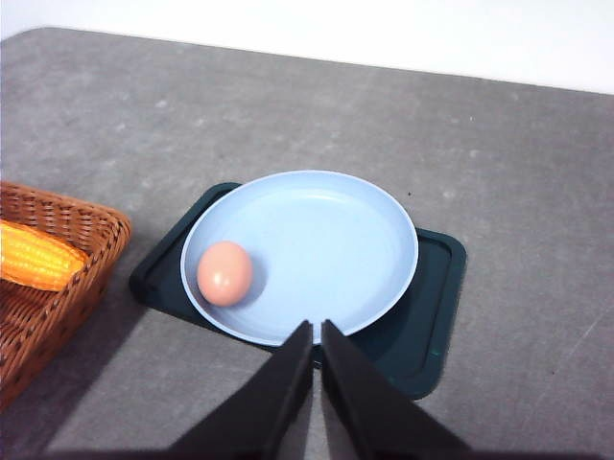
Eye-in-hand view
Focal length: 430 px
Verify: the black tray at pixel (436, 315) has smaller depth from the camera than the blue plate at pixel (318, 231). yes
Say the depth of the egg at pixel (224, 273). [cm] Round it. Estimated at 33cm.
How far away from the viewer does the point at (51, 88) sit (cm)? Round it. About 66cm from the camera.
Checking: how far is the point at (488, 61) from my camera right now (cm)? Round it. Depth: 62cm.
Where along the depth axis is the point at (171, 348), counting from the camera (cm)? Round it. 34cm, roughly.
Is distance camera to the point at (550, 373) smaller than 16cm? no
